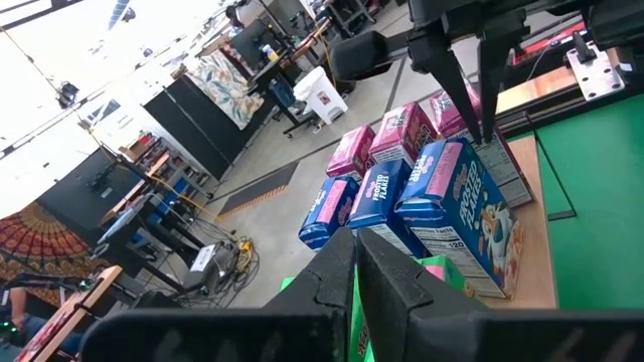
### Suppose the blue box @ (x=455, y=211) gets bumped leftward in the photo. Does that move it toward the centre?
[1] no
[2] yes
[2]

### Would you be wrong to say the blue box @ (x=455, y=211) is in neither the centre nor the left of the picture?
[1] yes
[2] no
[2]

